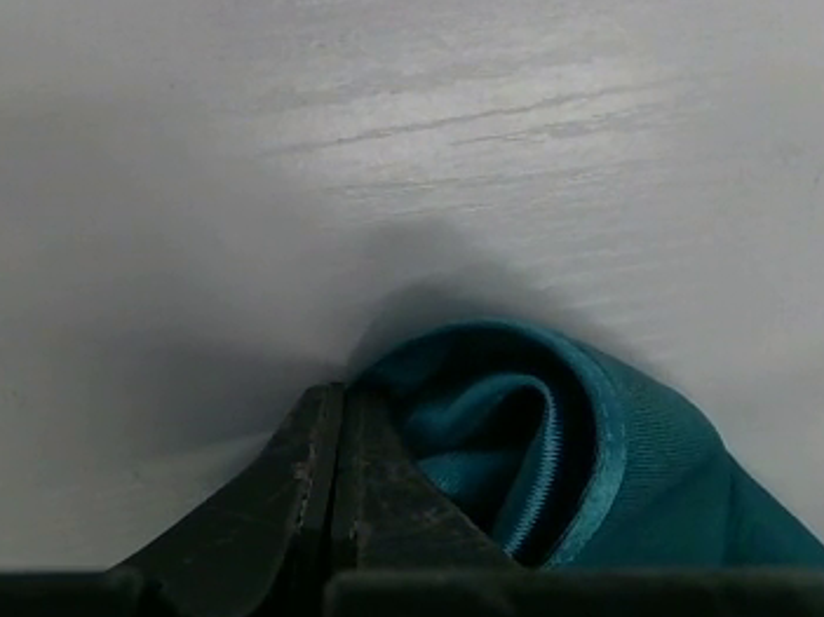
In the left-right direction, how far is the cloth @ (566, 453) from the fingers? No need to be exact. right by 4 cm
